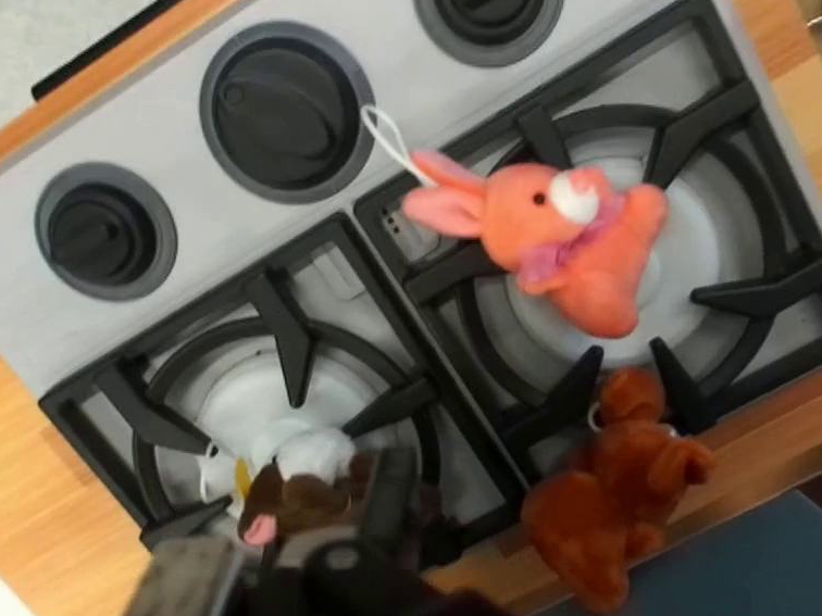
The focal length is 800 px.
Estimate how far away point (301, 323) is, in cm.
27.6
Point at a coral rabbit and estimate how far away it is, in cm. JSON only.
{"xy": [528, 217], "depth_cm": 23.8}
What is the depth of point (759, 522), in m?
0.287
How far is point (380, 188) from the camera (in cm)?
27.4
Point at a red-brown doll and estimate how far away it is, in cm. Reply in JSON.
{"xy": [621, 475], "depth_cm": 27.0}
